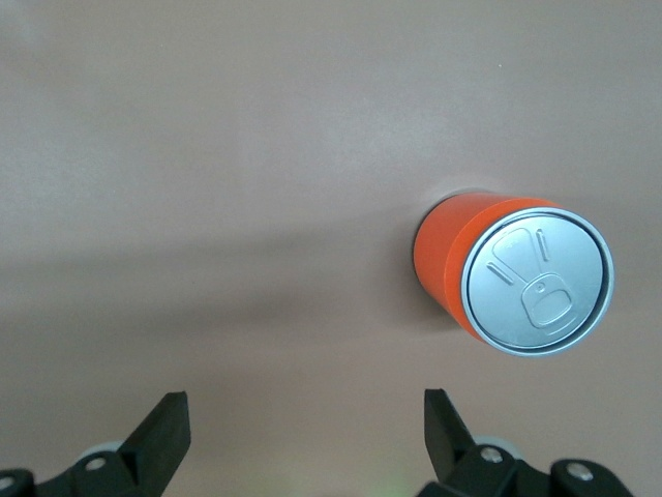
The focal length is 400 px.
I need to know if the surface at (410, 124) is closer than 30 cm to the camera. Format: JSON
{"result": false}
I want to know how far the surface at (277, 449) is from the camera. (Unit: cm) Round it. Format: JSON
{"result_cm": 69}
How far back from the lens is the surface at (212, 108), in cm? Round it. Format: JSON
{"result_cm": 59}
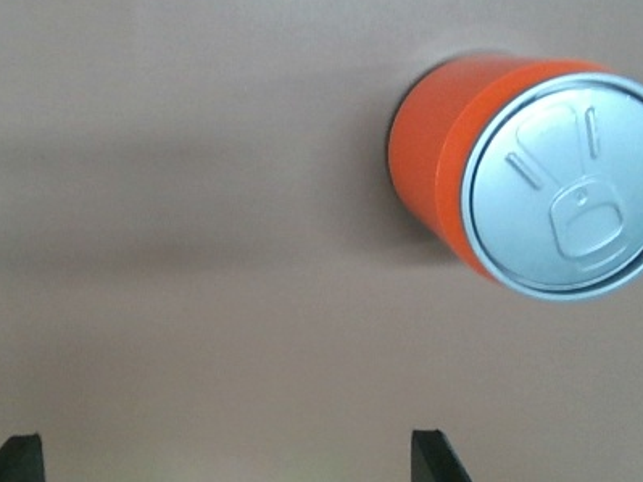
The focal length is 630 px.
I need to know if the surface at (28, 290) is closer than 51 cm to the camera. Format: JSON
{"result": false}
I want to know how far the surface at (529, 457) is from the camera. (Unit: cm) Round it. Format: JSON
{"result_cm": 77}
How far back from the lens is the surface at (250, 349), in cm? Round it. Format: JSON
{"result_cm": 69}
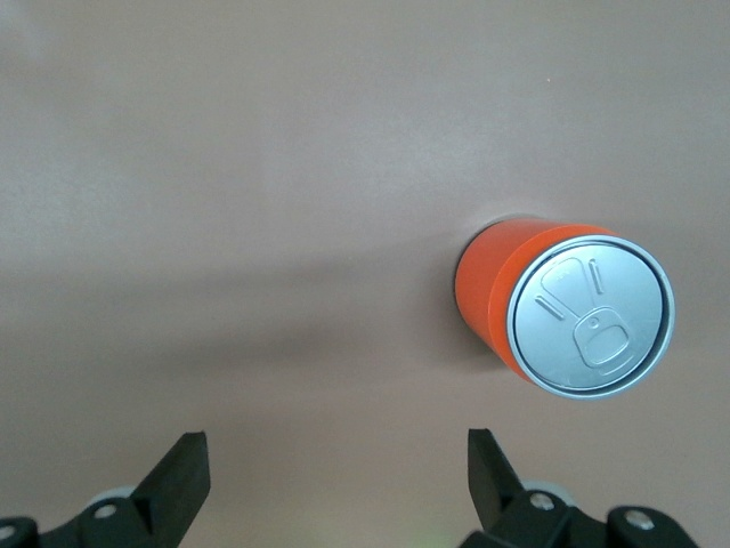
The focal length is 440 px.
I need to know if the surface at (302, 420) is closer than 30 cm to the camera. Format: JSON
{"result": false}
I want to know how far the surface at (582, 416) is from the camera. (Unit: cm) Round it. Format: JSON
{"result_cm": 66}
How far back from the lens is the surface at (577, 226), in cm? Round it. Format: JSON
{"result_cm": 45}
